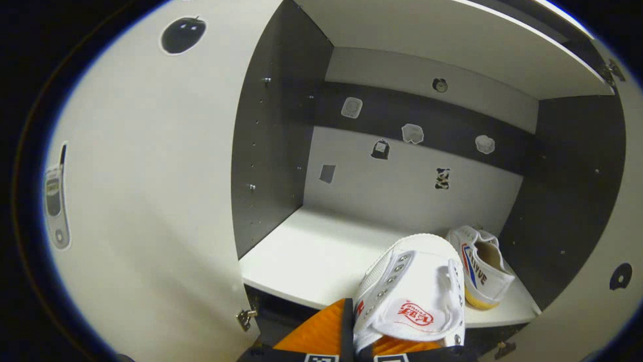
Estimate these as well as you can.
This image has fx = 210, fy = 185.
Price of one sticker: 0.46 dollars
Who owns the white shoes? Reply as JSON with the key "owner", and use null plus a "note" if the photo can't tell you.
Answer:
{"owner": null, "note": "The photo can't tell who owns the shoes."}
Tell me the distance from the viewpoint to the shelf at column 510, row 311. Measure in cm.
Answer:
15.6
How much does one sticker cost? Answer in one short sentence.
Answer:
One sticker costs 0.46 dollars.
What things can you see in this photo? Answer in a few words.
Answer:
An open cabinet, white shoes, stickers, orange gripper fingers.
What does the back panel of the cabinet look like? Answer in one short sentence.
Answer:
It is light grey with a dark horizontal band across it and several small stickers.
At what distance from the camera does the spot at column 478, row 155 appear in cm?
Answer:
34.9
